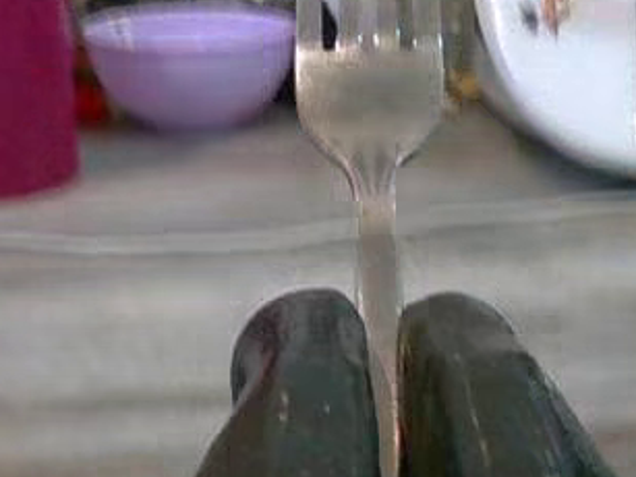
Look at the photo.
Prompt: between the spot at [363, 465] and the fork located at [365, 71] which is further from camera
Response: fork located at [365, 71]

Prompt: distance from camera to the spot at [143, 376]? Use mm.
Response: 274

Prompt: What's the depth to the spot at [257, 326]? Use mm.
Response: 92

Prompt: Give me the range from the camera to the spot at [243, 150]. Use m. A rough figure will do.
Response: 0.50

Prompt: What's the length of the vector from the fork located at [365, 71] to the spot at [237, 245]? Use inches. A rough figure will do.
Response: 10

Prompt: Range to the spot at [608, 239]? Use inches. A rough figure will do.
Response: 15

